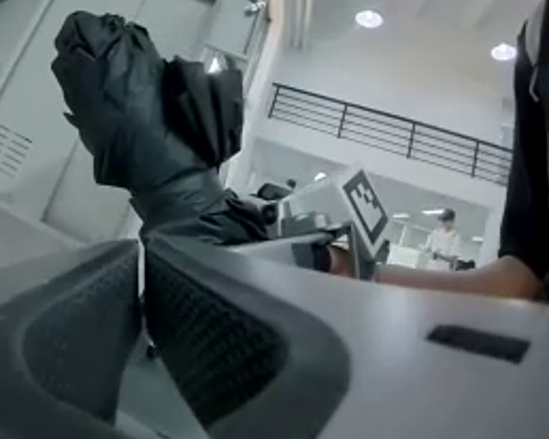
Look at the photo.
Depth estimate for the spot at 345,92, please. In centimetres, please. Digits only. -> 635.2
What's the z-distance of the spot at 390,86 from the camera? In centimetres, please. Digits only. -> 630.9
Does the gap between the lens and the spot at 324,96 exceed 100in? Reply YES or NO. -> YES.
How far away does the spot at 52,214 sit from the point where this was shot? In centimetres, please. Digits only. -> 36.4
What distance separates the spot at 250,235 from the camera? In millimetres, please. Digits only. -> 239
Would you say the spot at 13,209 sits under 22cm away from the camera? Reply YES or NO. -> NO.
